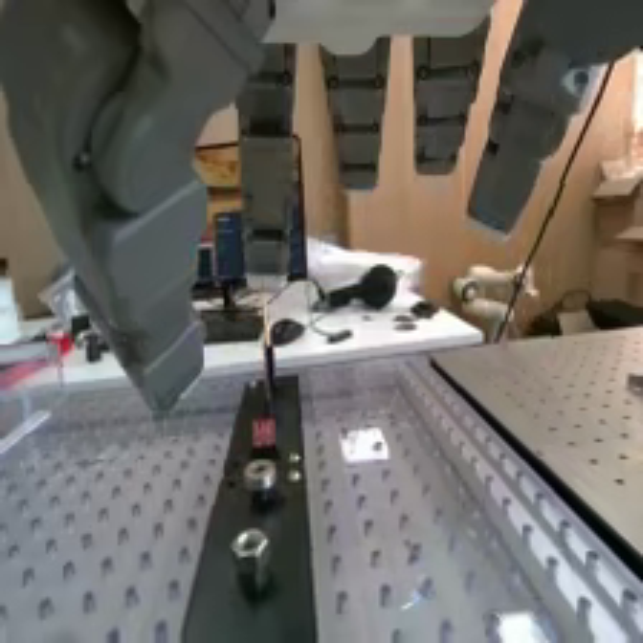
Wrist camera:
Say the depth of the spot at pixel 512,411. Use millimetres. No need to be exact.
Approximately 398mm.
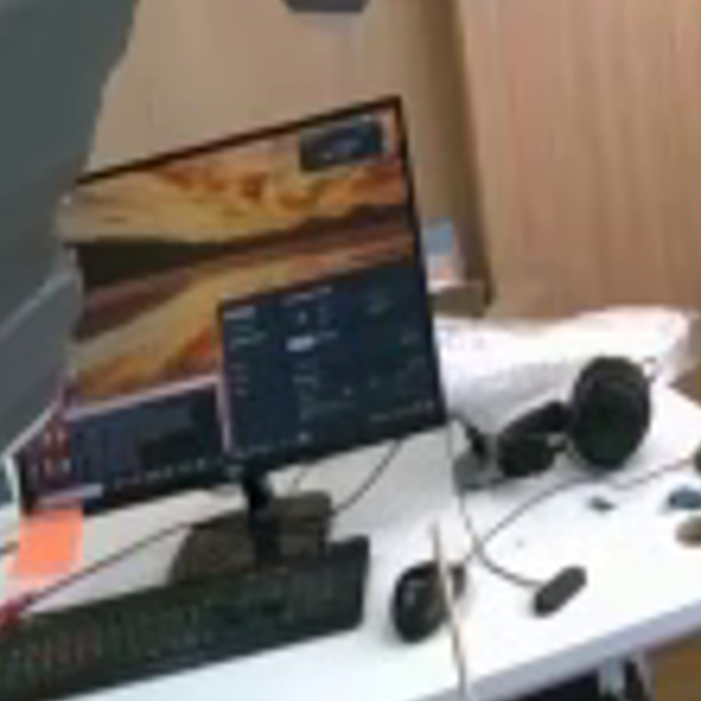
Say the depth of the spot at pixel 697,130. Use millimetres. No need to be exact.
Approximately 2625mm.
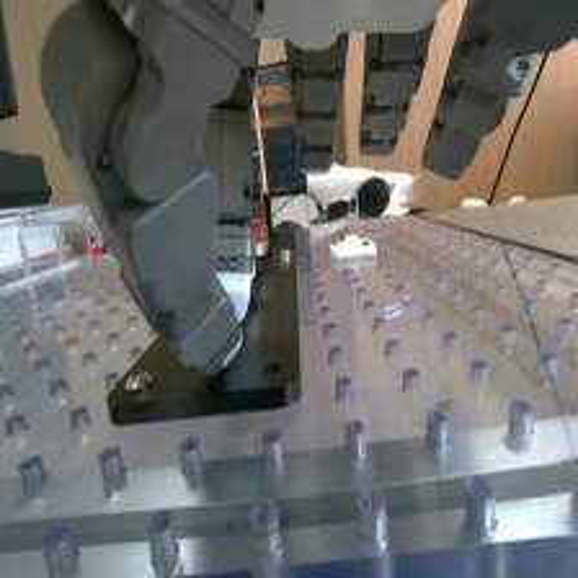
Say the depth of the spot at pixel 504,347. Use millimetres. No need to be exact.
Approximately 140mm.
